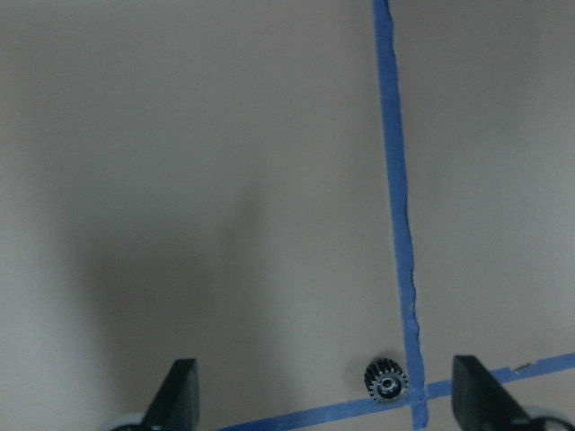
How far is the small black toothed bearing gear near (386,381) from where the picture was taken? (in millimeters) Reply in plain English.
From the lens, the small black toothed bearing gear near (386,381) is about 226 millimeters away.
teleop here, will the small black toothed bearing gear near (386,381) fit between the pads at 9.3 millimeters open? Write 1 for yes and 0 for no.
0
